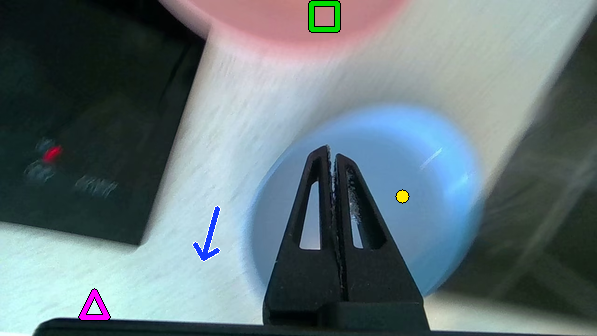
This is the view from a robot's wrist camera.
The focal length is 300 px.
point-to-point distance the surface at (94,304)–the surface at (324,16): 0.275 m
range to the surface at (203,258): 0.244 m
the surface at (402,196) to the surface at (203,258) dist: 0.177 m
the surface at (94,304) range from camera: 0.231 m
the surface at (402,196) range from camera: 0.266 m
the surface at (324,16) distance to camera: 0.204 m
